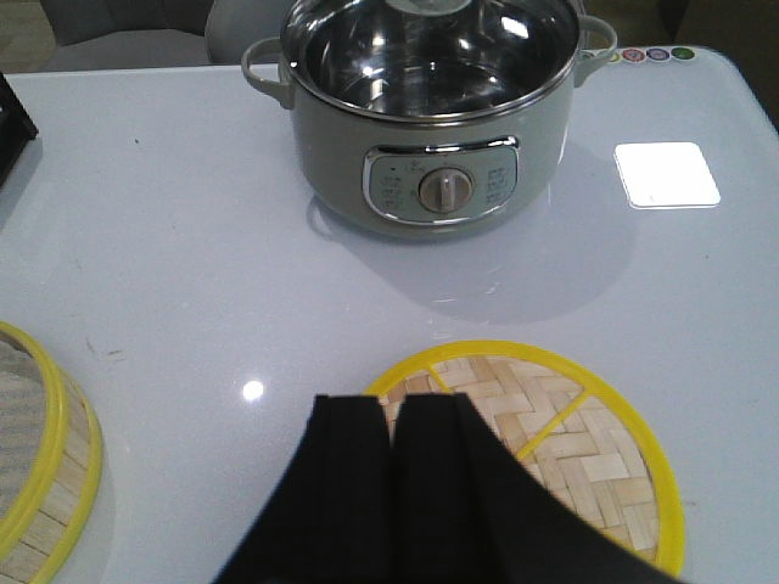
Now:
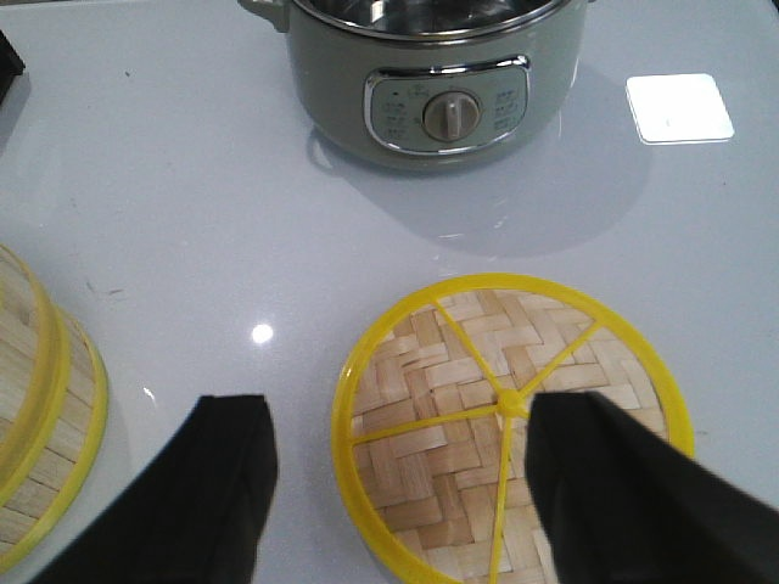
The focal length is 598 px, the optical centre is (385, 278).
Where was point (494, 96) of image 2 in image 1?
[486, 173]
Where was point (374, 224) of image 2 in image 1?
[370, 289]
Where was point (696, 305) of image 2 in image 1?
[683, 375]
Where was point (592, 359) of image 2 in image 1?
[582, 428]
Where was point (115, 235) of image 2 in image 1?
[117, 296]
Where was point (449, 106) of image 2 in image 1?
[444, 181]
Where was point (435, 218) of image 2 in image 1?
[429, 284]
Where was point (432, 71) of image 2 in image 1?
[428, 149]
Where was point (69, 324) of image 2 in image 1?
[69, 385]
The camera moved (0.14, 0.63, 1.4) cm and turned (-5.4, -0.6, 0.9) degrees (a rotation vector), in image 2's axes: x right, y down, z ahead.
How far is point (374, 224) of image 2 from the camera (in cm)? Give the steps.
Match in image 1: (370, 289)
Lens distortion: small
Corrected for the turn = (370, 289) rotated by (5.4, 0.6, -0.9) degrees = (376, 233)
Shift in y = 233 - 224 = 9 px, too small to triangulate
Estimated depth ≈ 49.2 cm
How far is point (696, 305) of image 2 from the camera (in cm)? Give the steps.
Match in image 1: (683, 375)
Lens distortion: small
Corrected for the turn = (683, 375) rotated by (5.4, 0.6, -0.9) degrees = (689, 314)
Shift in y = 314 - 305 = 9 px, too small to triangulate
Estimated depth ≈ 43.5 cm
